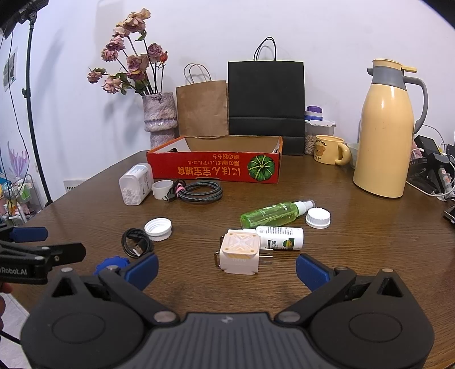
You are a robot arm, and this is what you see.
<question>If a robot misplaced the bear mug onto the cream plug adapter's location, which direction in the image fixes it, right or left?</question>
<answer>Right</answer>
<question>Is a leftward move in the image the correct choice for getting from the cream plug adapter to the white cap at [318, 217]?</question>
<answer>No</answer>
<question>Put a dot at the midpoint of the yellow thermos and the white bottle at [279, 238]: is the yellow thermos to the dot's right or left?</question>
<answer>Right</answer>
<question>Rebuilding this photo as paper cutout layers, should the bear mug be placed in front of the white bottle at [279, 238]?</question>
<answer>No</answer>
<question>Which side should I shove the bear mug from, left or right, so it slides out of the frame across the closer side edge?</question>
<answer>Left</answer>
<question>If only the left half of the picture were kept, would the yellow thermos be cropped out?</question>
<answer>Yes</answer>
